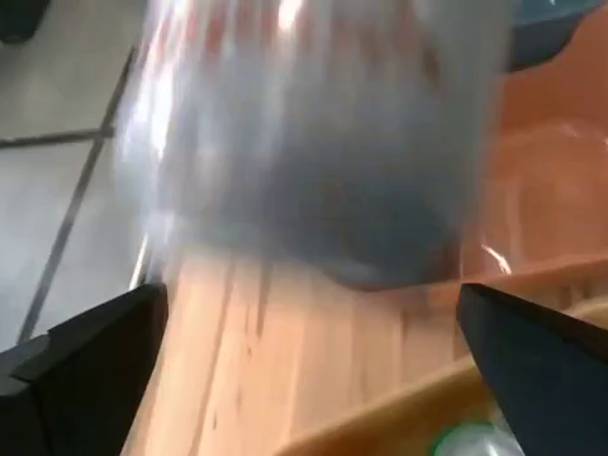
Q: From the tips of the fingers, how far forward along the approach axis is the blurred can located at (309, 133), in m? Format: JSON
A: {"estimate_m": 0.026}
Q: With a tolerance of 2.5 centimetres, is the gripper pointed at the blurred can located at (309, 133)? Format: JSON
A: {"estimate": false}
